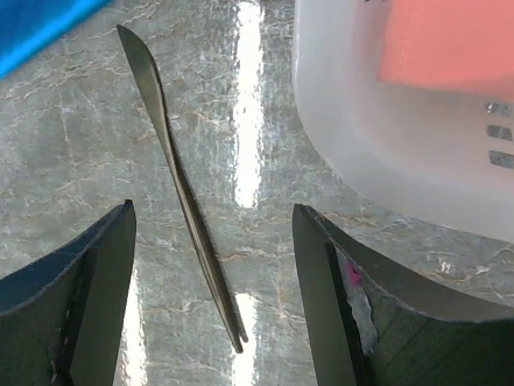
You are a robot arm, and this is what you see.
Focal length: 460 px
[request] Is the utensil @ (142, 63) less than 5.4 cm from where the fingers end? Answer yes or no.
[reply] no
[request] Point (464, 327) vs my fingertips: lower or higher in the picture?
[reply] lower
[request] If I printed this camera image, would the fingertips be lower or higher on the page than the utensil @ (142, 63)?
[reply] lower
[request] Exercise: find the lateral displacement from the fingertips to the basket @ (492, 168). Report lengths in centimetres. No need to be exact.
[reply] 7 to the right
